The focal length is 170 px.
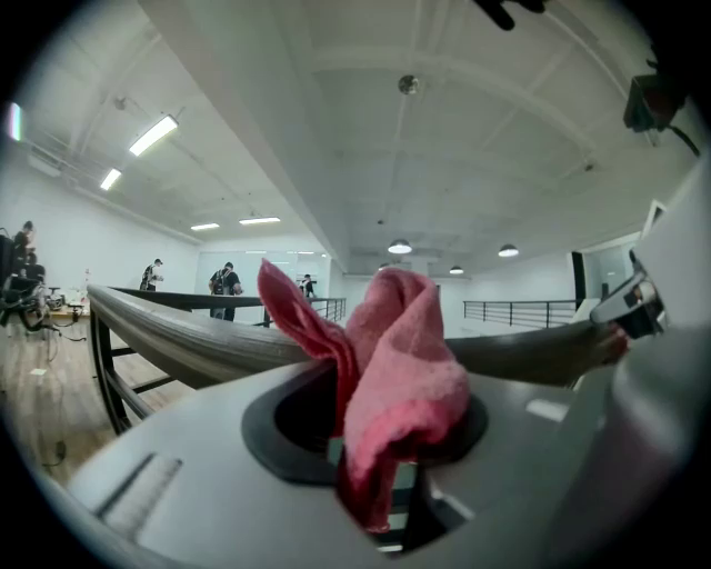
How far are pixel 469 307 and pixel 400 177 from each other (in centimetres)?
669.1

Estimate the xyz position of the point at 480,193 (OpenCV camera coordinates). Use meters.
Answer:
(3.069, -2.036, 3.317)

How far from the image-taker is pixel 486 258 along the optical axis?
5791 mm

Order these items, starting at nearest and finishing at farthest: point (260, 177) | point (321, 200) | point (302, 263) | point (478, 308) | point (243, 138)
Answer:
point (243, 138)
point (321, 200)
point (260, 177)
point (302, 263)
point (478, 308)

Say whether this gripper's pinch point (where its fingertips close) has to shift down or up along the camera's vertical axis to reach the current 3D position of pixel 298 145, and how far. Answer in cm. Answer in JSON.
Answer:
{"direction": "up", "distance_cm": 142.3}

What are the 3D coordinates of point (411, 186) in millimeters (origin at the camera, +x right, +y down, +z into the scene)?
(1294, -2110, 3526)

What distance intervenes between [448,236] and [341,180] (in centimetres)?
443.1

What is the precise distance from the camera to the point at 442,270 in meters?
7.428

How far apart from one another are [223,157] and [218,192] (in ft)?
5.030

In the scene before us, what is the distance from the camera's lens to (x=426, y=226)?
521.2cm

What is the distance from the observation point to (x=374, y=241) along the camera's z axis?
671.0cm

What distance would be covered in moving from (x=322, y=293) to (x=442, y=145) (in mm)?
4389

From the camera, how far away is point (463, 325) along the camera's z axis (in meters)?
7.077

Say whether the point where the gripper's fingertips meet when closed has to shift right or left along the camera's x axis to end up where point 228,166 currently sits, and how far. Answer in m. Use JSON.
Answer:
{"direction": "left", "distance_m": 2.802}

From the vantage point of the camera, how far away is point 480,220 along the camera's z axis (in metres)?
4.351

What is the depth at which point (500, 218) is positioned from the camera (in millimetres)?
3950

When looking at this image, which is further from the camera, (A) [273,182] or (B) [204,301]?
(A) [273,182]

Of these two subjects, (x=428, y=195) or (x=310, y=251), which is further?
(x=310, y=251)

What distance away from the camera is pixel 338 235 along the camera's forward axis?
13.781 ft

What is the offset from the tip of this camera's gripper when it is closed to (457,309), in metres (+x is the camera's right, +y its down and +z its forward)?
(4.943, 1.588, 7.275)

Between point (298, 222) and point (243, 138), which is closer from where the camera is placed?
point (243, 138)

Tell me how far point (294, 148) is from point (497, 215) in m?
5.393

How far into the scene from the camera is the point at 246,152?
2467 mm

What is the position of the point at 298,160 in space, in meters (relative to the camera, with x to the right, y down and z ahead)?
(-0.610, -1.219, 1.500)

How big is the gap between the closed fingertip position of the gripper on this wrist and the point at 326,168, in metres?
3.044

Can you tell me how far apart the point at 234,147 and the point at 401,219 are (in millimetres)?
4662

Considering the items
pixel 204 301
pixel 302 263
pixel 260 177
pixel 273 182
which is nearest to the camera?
pixel 204 301
